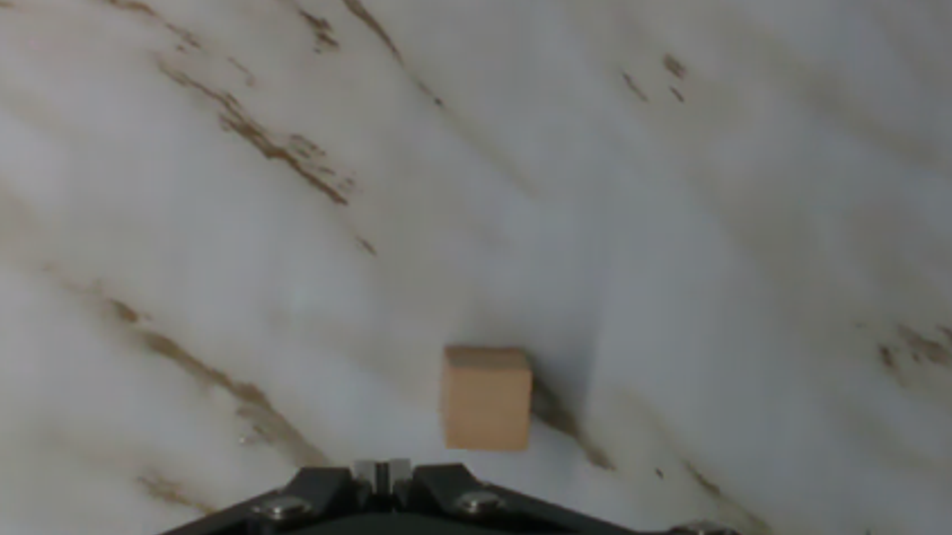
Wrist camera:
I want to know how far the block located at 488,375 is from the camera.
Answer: 363 millimeters
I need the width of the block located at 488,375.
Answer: 30 millimeters
